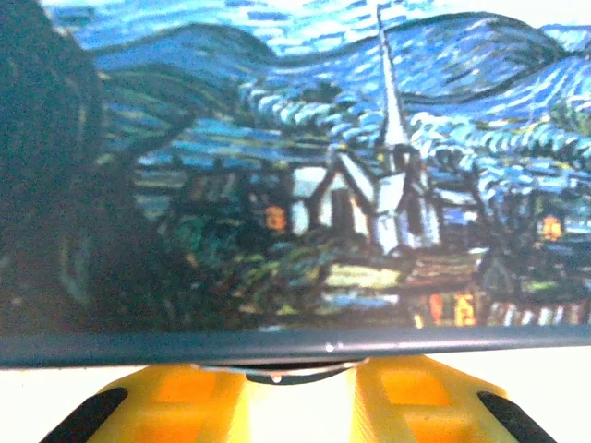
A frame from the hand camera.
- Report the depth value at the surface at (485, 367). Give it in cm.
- 12.9 cm
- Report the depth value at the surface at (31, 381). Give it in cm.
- 10.3 cm
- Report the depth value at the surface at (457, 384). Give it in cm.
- 6.4 cm
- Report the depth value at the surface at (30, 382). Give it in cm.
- 10.3 cm
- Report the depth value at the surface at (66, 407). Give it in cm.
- 10.4 cm
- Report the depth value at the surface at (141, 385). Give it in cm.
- 6.4 cm
